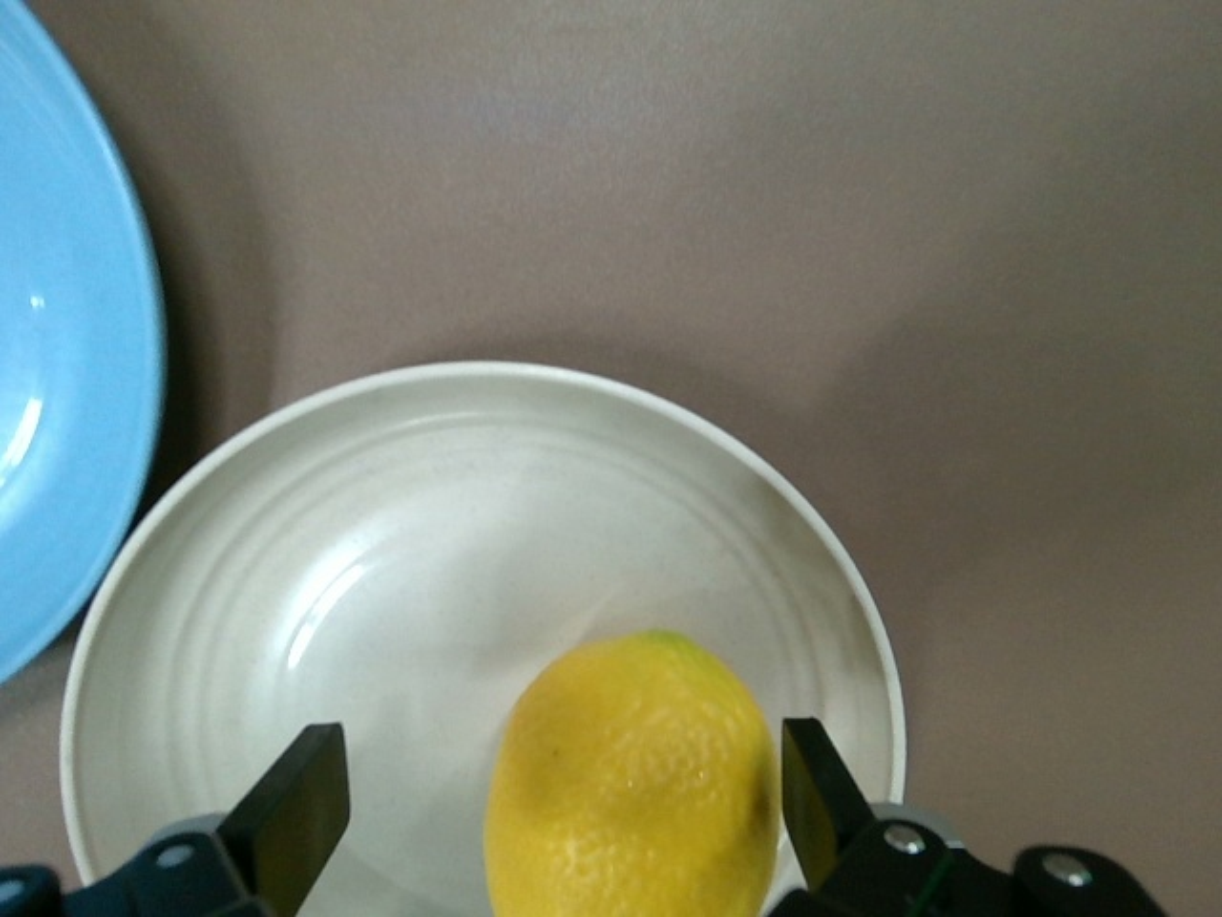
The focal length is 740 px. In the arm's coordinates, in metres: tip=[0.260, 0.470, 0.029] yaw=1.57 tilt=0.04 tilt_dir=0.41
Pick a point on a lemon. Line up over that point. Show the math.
Lemon: at (634, 801)
Spot straight below the gripper: (567, 730)
Gap right in the picture ~ 0.013 m
Gap up in the picture ~ 0.000 m
Picture right, in the arm's axes = (cos(yaw), sin(yaw)) = (cos(1.57), sin(1.57)) = (0.001, 1.000)
Picture up, in the arm's axes = (-sin(yaw), cos(yaw)) = (-1.000, 0.001)
Move = gap right * picture right + gap up * picture up = 0.013 * (0.001, 1.000) + 0.000 * (-1.000, 0.001) = (0.000, 0.013) m
New position = tip + move = (0.260, 0.470) + (0.000, 0.013) = (0.260, 0.483) m
Distance to move = sqrt(0.000**2 + 0.013**2) = 0.013 m
Lined up to begin with (within 0.02 m)? 0.013 < 0.02, so yes
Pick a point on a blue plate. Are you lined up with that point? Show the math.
Blue plate: at (83, 335)
Spot straight below the gripper: (567, 730)
Gap right in the picture ~ -0.105 m
Gap up in the picture ~ 0.088 m
Picture right, in the arm's axes = (cos(yaw), sin(yaw)) = (cos(1.57), sin(1.57)) = (0.001, 1.000)
Picture up, in the arm's axes = (-sin(yaw), cos(yaw)) = (-1.000, 0.001)
Move = gap right * picture right + gap up * picture up = -0.105 * (0.001, 1.000) + 0.088 * (-1.000, 0.001) = (-0.088, -0.105) m
New position = tip + move = (0.260, 0.470) + (-0.088, -0.105) = (0.172, 0.365) m
Distance to move = sqrt((-0.088)**2 + (-0.105)**2) = 0.137 m
Lined up (within 0.02 m)? 0.137 >= 0.02, so no
